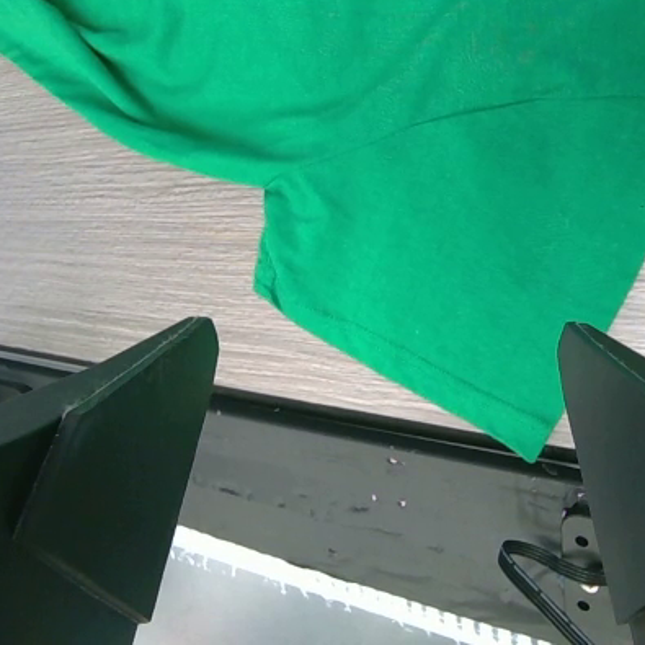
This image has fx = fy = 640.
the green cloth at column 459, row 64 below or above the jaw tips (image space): above
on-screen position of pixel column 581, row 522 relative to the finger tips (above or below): below
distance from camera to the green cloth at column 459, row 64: 25.9 cm
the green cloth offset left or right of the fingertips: 2.9 cm to the right
